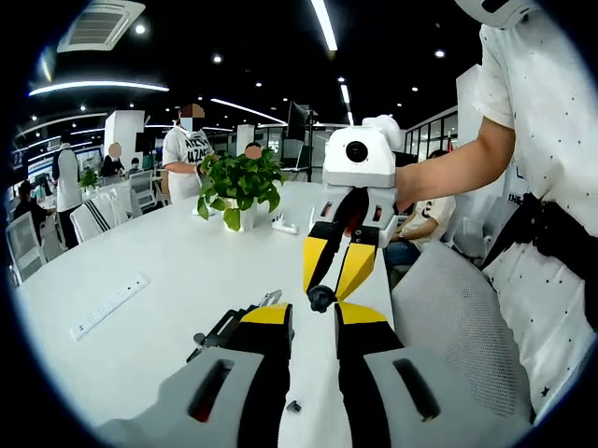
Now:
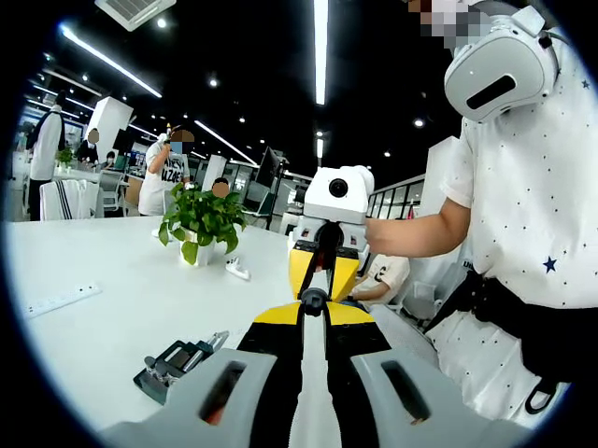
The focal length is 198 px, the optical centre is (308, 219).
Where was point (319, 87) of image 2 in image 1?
[326, 33]
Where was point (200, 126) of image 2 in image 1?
[218, 102]
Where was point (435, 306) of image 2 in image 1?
[485, 244]
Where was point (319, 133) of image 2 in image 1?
[340, 79]
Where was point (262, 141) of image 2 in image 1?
[285, 99]
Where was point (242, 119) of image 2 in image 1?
[259, 84]
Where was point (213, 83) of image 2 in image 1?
[217, 59]
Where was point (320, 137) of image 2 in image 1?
[342, 83]
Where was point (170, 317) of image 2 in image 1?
[220, 287]
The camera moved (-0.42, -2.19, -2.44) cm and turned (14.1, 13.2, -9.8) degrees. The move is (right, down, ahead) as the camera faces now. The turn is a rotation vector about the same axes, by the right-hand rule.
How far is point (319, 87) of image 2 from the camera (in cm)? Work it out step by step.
Same point in image 1: (326, 33)
Lens distortion: too large to triangulate
Estimated depth ≈ 200.4 cm
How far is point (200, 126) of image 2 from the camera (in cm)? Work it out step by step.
Same point in image 1: (218, 102)
Lens distortion: too large to triangulate
Estimated depth ≈ 426.6 cm
